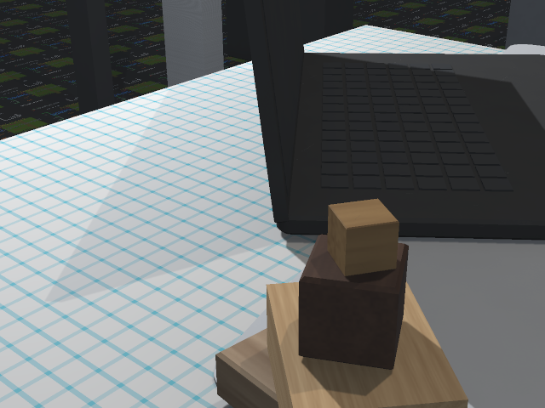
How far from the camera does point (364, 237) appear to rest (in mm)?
233

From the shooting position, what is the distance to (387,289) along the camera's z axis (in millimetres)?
232

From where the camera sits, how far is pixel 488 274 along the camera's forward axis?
0.393 metres

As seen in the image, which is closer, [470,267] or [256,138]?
[470,267]

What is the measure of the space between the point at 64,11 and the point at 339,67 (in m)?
3.823

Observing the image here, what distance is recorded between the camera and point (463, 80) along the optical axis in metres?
0.646

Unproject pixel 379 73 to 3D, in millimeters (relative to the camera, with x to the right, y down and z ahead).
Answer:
(91, -111, 662)

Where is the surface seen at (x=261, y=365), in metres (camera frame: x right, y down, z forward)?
(-0.004, 0.061, 0.293)

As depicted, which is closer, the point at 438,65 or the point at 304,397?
the point at 304,397

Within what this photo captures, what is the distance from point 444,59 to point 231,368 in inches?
18.91

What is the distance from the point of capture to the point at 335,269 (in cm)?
24.1

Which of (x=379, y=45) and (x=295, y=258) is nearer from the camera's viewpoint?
(x=295, y=258)

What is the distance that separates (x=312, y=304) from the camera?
24.0cm

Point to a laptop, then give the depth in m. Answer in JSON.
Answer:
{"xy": [398, 133], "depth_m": 0.534}

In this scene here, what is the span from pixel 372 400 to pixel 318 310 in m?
0.031

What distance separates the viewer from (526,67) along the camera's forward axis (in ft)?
2.224

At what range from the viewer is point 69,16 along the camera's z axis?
2.479 m

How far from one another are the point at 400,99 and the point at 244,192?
17.7 cm
